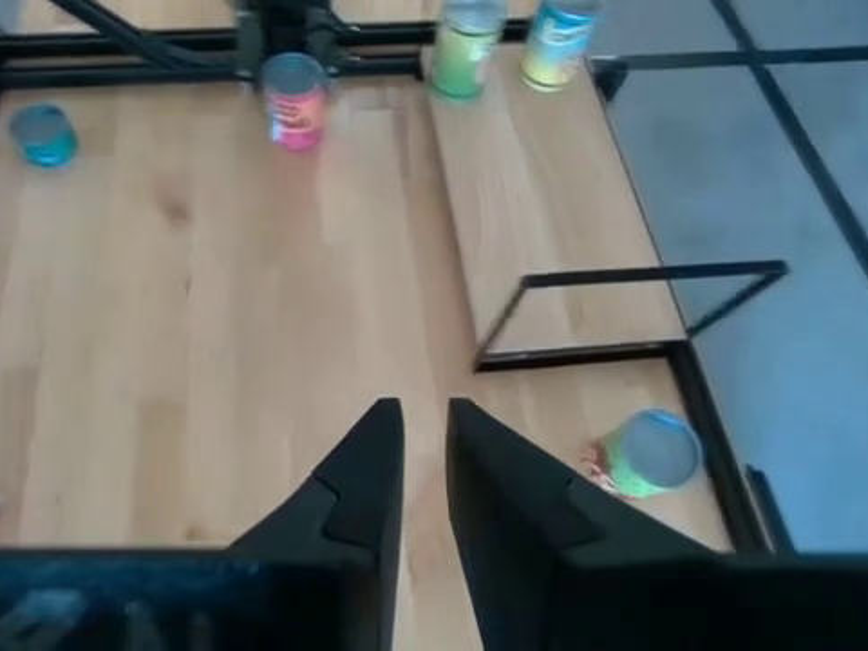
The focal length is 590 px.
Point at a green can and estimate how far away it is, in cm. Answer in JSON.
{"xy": [465, 33], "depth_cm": 58.9}
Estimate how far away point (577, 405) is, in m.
0.569
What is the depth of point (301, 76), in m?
0.633
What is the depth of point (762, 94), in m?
1.992
